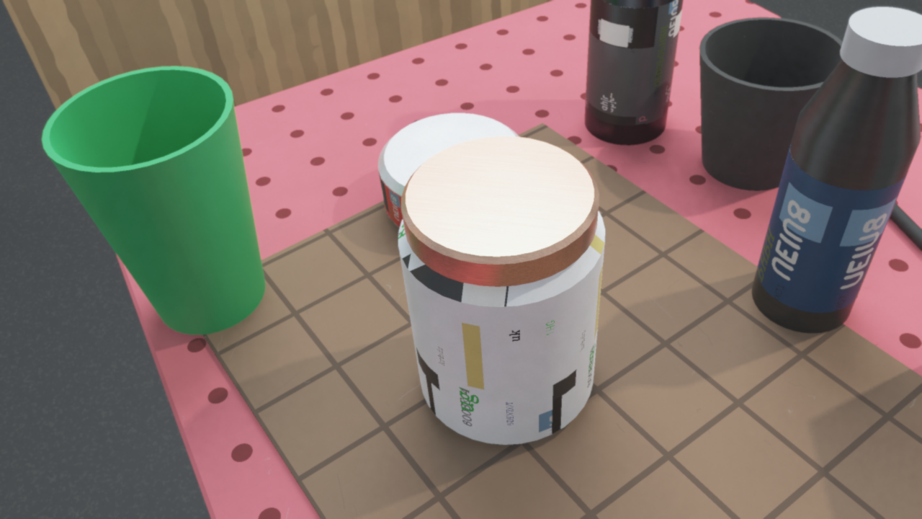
> Tell me the distance from the camera to the jar at (503,285). Give it in cm.
28.0 cm.
> Looking at this photo, what's the depth of the bottle at (843,175)? Give it in cm.
32.1 cm.
> Find the distance between the cup at (170,198) and the camera. Give it in cm.
33.8 cm.
